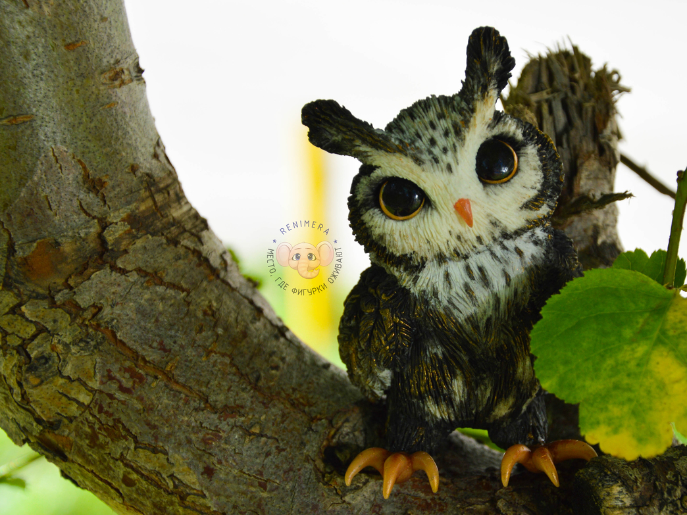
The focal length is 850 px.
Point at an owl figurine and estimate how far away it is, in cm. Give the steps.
Position in the image: (451, 271)
Endpoints: (435, 489), (470, 37)
Span in pixels = √((470 - 435)² + (489 - 37)²) = 453 px
Real span ≈ 10.8 cm
Depth = focal length · real span / span in pixels = 850 · 10.8 / 453 = 20.3 cm
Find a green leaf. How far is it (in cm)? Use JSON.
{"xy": [642, 362], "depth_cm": 16.4}
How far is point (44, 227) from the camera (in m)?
0.203
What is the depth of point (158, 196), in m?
0.222
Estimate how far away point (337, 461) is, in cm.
21.5
